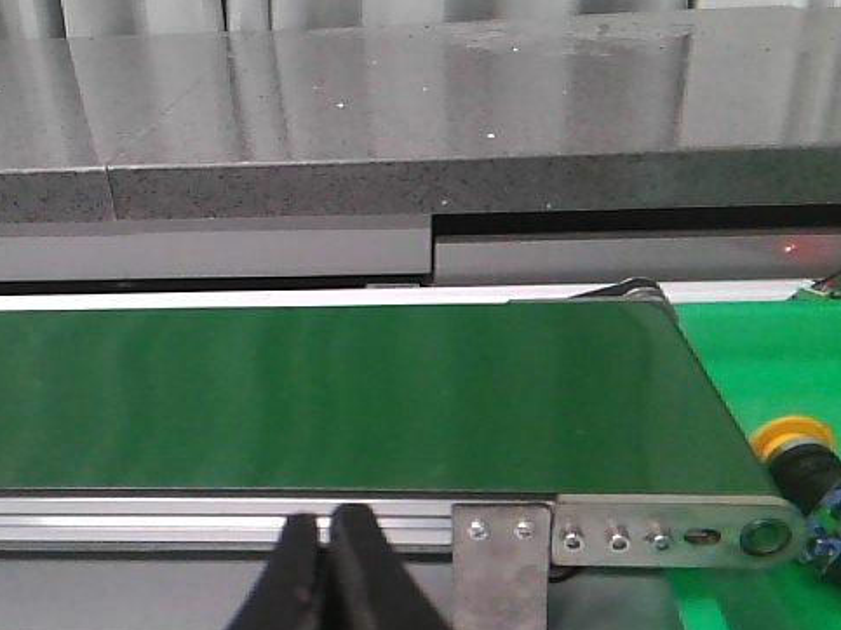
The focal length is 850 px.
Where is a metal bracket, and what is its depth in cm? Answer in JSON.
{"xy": [502, 571], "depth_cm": 28.7}
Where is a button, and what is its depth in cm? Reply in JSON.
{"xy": [819, 488], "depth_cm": 31.5}
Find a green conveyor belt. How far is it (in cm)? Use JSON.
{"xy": [220, 397], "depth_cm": 34.6}
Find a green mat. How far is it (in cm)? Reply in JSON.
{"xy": [798, 362], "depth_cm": 43.8}
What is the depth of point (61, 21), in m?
0.99
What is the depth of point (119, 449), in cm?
31.9
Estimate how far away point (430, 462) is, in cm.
29.7
